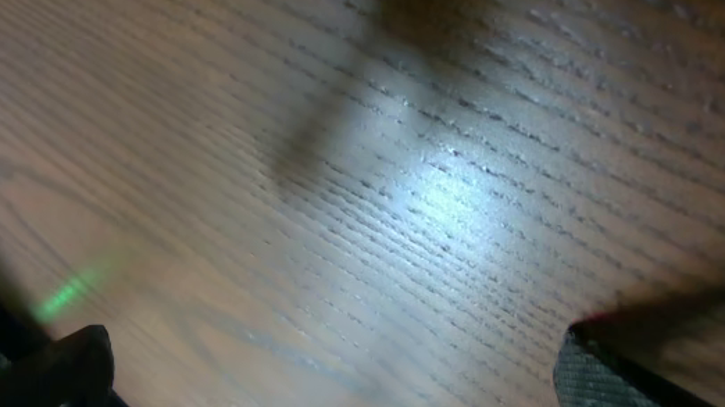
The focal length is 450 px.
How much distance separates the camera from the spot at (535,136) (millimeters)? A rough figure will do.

~78 millimetres

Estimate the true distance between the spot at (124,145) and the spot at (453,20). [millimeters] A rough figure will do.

~107 millimetres

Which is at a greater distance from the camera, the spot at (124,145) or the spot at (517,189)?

The spot at (124,145)

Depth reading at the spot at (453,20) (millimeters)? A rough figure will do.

~73 millimetres

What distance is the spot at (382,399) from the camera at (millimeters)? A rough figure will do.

~144 millimetres

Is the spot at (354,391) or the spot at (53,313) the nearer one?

The spot at (354,391)

